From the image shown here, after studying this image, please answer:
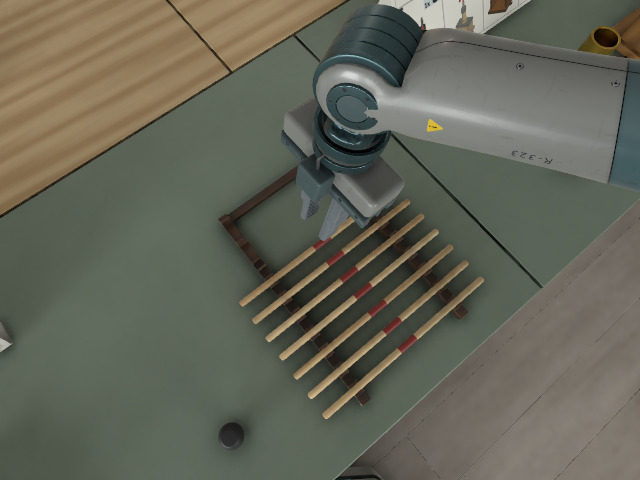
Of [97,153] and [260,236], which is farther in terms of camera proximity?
[97,153]

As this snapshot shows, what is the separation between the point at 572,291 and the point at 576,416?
0.414 m

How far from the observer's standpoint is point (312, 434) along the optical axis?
588 millimetres

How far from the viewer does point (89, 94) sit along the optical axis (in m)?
0.769

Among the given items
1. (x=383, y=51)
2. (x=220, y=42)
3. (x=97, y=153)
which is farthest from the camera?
(x=220, y=42)

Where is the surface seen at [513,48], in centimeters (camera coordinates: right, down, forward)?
(11.9, -11.7, 24.9)

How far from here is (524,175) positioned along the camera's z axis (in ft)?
2.360

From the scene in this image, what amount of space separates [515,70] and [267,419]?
541mm

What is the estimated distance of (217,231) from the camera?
68.4 cm

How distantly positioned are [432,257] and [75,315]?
57.9cm

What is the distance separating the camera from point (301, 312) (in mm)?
617

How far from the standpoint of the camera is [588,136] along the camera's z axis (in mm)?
238

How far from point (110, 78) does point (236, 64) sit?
0.242 meters

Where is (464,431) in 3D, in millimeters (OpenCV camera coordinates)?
(463, 613, 1302)

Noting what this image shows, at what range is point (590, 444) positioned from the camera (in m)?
1.292

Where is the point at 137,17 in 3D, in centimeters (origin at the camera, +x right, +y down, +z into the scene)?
(-37.1, -45.2, 82.7)

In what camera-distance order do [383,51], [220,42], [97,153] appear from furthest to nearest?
[220,42], [97,153], [383,51]

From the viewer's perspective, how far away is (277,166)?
2.372 feet

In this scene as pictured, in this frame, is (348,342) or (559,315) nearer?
(348,342)

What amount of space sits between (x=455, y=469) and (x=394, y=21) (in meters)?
1.367

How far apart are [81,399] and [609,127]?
0.704 meters

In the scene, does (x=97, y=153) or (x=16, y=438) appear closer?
(x=16, y=438)

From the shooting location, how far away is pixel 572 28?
82.3 cm
